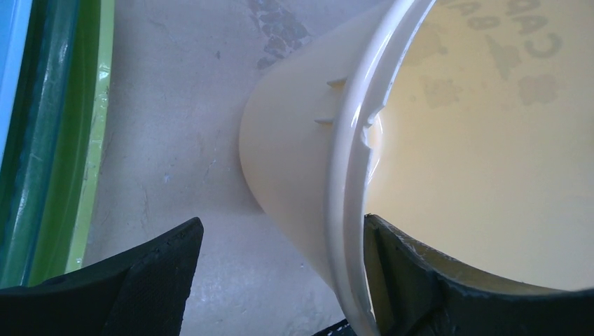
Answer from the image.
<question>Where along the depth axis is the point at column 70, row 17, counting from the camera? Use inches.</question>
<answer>The distance from the camera to the point at column 70, row 17 is 7.5 in.</answer>
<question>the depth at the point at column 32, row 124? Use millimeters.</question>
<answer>The camera is separated from the point at column 32, row 124 by 173 mm.</answer>
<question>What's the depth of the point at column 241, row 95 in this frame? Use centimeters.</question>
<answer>Relative to the camera, the point at column 241, row 95 sits at a depth of 37.1 cm.</answer>
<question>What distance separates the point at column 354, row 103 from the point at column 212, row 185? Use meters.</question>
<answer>The point at column 354, row 103 and the point at column 212, row 185 are 0.266 m apart.</answer>
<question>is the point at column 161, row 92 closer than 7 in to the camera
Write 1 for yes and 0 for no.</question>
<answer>0</answer>
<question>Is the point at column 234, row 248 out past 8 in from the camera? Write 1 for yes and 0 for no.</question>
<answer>1</answer>
